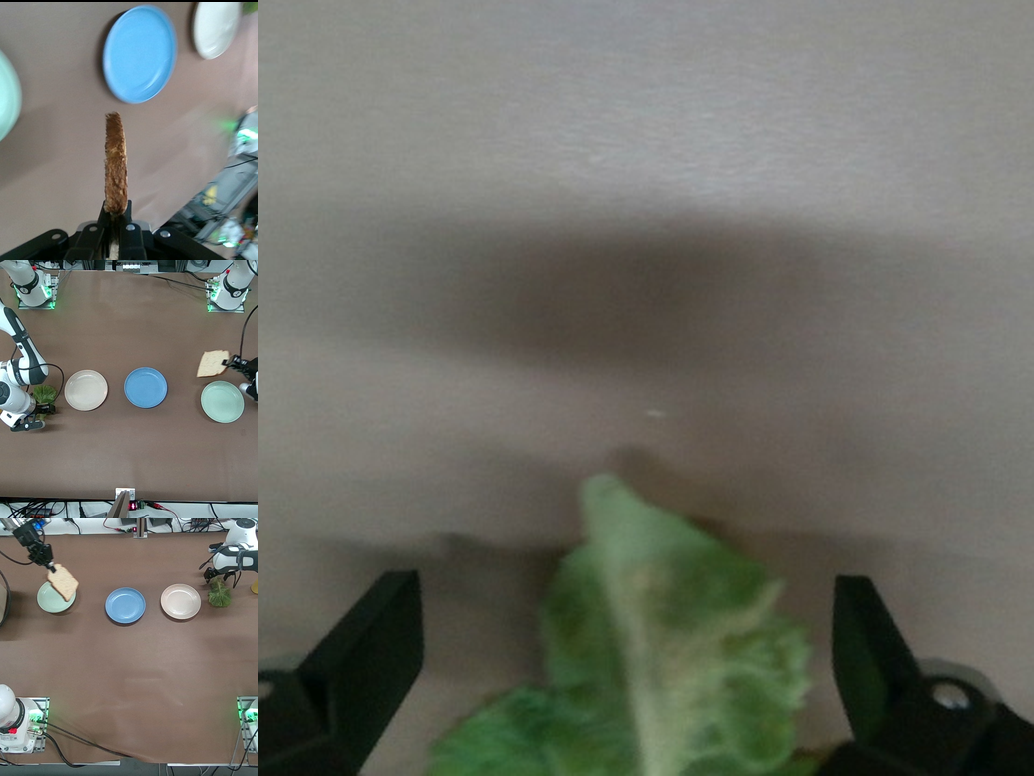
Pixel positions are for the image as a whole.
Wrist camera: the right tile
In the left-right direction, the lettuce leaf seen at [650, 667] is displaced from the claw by 0.4 cm to the right.
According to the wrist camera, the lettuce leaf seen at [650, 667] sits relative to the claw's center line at 1.1 cm down.
